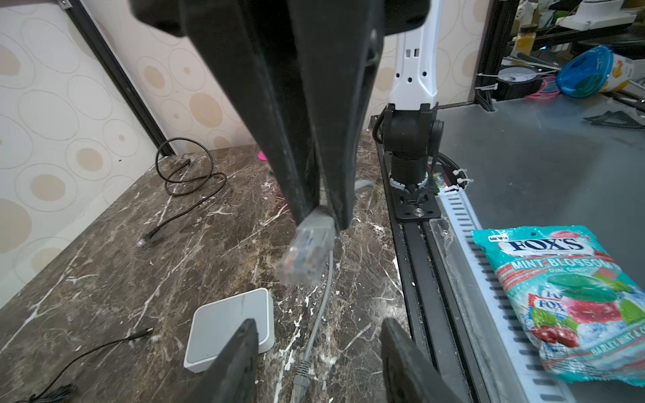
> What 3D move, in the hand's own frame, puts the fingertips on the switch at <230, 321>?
left by 4.3 in; down by 6.7 in; forward by 5.3 in
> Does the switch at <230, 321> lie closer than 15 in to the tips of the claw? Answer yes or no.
yes
